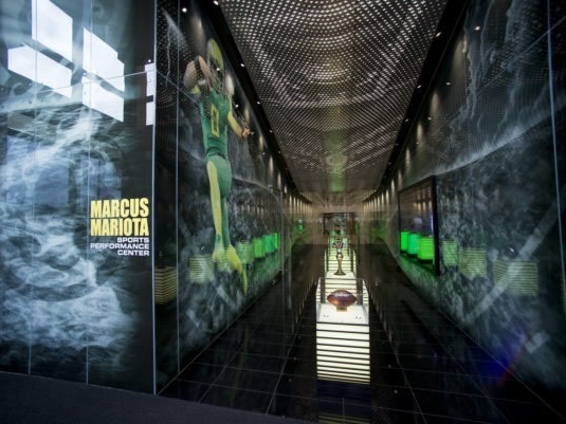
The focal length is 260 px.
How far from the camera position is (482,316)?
9.62 feet

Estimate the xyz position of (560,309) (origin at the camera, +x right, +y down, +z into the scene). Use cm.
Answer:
(203, 71, 191)

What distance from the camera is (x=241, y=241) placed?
435 cm

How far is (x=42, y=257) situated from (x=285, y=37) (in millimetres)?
3781

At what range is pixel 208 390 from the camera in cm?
225

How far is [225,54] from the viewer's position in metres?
4.03

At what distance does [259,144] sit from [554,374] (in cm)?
562

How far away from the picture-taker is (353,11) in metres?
3.03

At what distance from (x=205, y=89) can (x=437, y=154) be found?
3.87 metres

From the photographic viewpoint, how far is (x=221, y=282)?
3.50m

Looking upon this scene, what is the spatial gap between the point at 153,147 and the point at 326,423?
8.30 feet

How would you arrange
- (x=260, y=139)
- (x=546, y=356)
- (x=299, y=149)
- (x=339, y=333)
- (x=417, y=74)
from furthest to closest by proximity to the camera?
1. (x=299, y=149)
2. (x=260, y=139)
3. (x=417, y=74)
4. (x=339, y=333)
5. (x=546, y=356)

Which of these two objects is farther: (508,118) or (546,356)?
(508,118)

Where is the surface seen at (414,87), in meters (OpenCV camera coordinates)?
(2.41, -2.30, 4.76)

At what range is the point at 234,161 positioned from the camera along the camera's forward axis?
4205 millimetres

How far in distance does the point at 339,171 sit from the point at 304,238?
620 cm

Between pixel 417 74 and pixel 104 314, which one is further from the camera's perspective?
pixel 417 74

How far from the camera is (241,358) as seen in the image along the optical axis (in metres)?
2.81

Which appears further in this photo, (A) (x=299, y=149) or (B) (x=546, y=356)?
(A) (x=299, y=149)

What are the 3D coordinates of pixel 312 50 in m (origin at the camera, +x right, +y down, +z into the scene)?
(0.42, -2.31, 3.68)

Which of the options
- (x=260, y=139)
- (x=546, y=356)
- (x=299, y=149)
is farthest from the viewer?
(x=299, y=149)

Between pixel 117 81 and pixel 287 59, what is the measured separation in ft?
8.16

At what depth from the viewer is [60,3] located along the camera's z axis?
249cm
